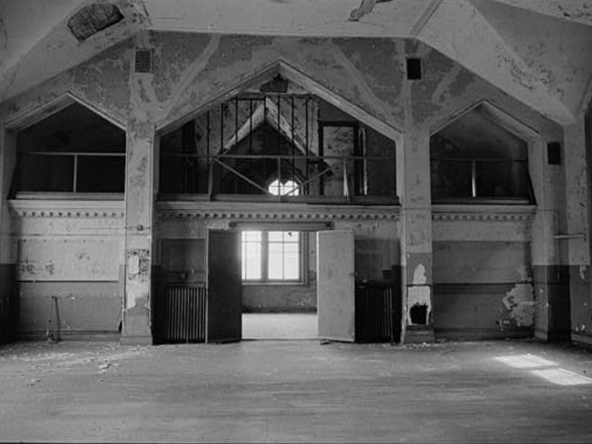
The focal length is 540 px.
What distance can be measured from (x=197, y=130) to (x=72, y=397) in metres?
7.86

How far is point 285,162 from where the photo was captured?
51.3 ft

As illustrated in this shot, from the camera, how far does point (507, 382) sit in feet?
18.6

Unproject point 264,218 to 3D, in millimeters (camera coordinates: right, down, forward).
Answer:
(-512, -61, 8993)

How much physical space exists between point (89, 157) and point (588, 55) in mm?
8980

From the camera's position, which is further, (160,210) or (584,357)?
(160,210)

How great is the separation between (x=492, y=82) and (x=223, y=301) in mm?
5616

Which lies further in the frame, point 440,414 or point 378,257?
point 378,257

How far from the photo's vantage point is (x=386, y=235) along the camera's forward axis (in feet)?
29.8

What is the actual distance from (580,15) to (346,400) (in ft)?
16.9

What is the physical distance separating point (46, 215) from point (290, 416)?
238 inches

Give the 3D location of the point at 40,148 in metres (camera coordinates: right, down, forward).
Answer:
(-4.56, -1.32, 9.76)

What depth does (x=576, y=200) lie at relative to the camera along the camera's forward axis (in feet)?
28.2

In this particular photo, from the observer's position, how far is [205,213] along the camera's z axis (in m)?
8.87

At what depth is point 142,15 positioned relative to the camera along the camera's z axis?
8.15m

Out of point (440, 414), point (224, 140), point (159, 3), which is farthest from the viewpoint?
point (224, 140)

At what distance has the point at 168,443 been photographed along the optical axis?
12.2 feet

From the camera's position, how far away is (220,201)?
29.1 ft

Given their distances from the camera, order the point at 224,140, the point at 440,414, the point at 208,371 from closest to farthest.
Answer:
the point at 440,414 < the point at 208,371 < the point at 224,140

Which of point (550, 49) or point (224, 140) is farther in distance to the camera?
point (224, 140)

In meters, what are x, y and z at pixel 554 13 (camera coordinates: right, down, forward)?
(3.15, -2.54, 6.58)

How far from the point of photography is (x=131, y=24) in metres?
8.33

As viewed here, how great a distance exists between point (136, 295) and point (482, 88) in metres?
6.50
